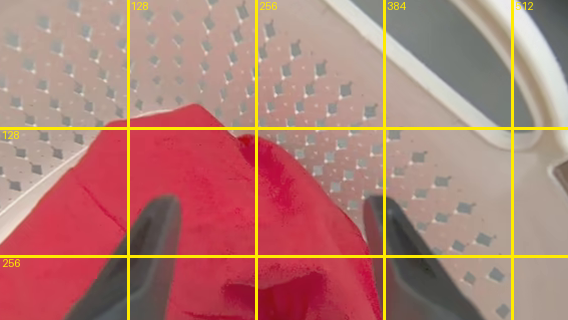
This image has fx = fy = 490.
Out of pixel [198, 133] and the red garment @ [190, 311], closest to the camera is the red garment @ [190, 311].
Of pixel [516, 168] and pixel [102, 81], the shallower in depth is pixel [516, 168].
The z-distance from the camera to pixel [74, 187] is 205mm.
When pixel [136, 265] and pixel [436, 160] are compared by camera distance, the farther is pixel [436, 160].
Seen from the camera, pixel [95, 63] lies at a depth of 211mm.
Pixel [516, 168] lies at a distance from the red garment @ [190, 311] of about 117mm.
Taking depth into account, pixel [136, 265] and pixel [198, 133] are 140mm apart.
